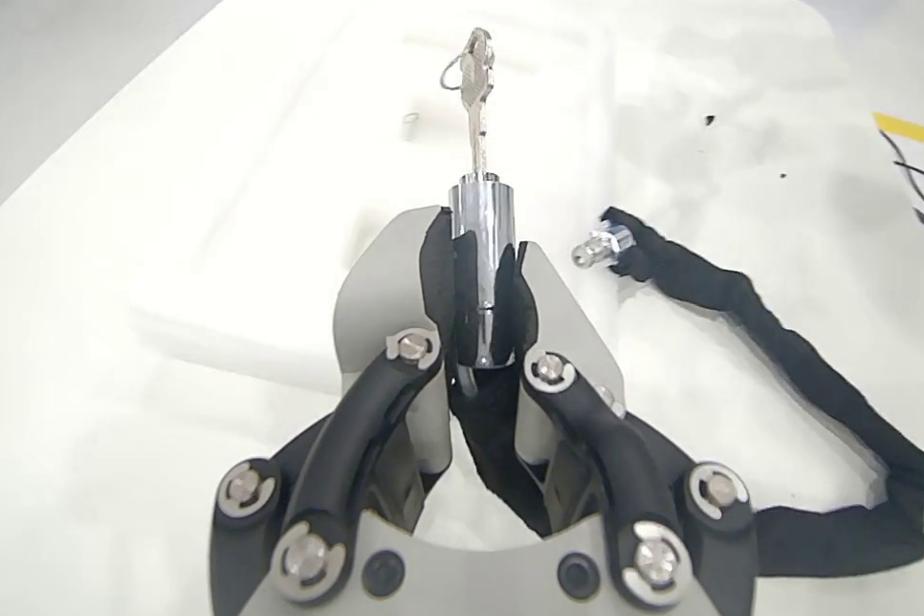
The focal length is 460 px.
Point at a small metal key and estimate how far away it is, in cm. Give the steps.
Pixel: (479, 55)
Opposite edges: (476, 28), (476, 177)
Apparent size = 177 − 28 = 149 px
Physical size ≈ 4.3 cm
Distance from the camera = focal length × physical size ÷ apparent size = 460 × 4.3 ÷ 149 = 13.3 cm
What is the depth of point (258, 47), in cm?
33.3
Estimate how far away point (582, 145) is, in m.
0.277
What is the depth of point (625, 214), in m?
0.248
